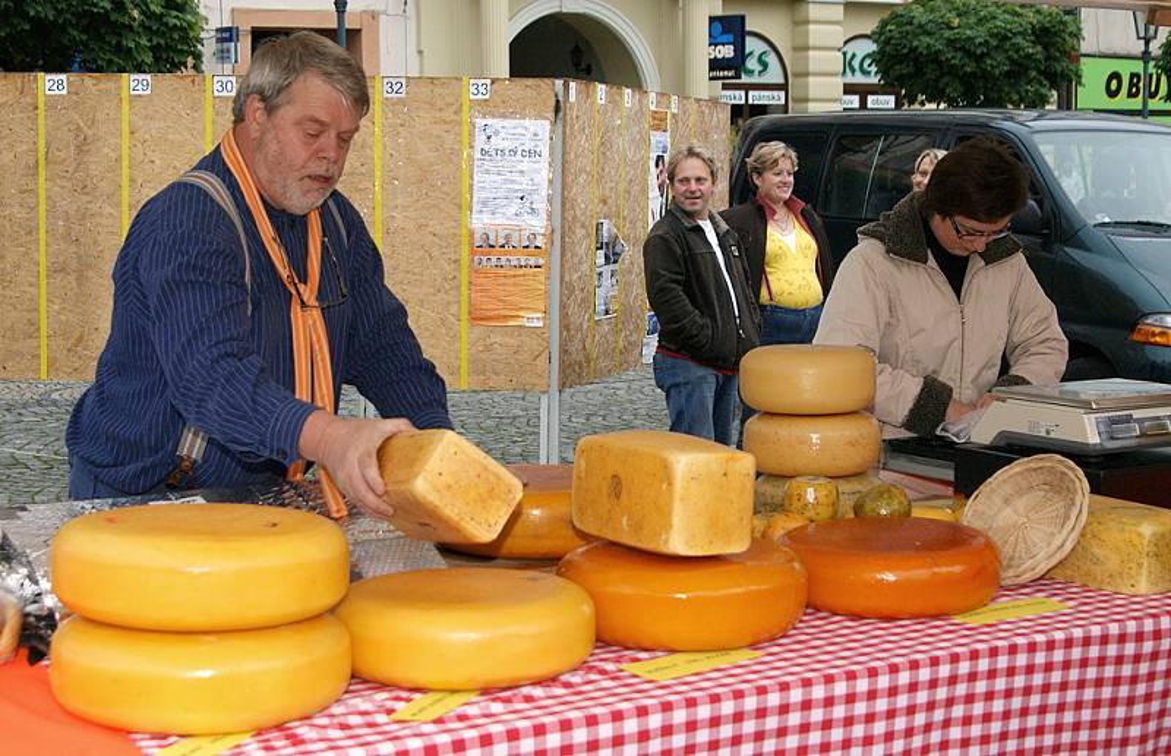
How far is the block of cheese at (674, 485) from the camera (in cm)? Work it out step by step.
Edges: (571, 494), (755, 494)
Actual size ≈ 26.4 cm
Apparent size = 755 - 571 = 184 px
Focal length ≈ 1530 px
Depth = focal length × actual size / apparent size = 1530 × 26.4 / 184 = 219.5 cm
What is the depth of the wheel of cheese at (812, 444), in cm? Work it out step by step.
Edges: (743, 446), (881, 444)
Actual size ≈ 27.1 cm
Apparent size = √((881 - 743)² + (446 - 444)²) = 138 px
Depth = focal length × actual size / apparent size = 1530 × 27.1 / 138 = 300.5 cm
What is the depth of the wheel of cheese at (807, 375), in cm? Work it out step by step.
Edges: (738, 379), (876, 379)
Actual size ≈ 27.0 cm
Apparent size = 876 - 738 = 138 px
Depth = focal length × actual size / apparent size = 1530 × 27.0 / 138 = 299.3 cm
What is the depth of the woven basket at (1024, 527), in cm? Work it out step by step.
Edges: (970, 528), (1072, 461)
Actual size ≈ 22.1 cm
Apparent size = √((1072 - 970)² + (528 - 461)²) = 122 px
Depth = focal length × actual size / apparent size = 1530 × 22.1 / 122 = 277.2 cm
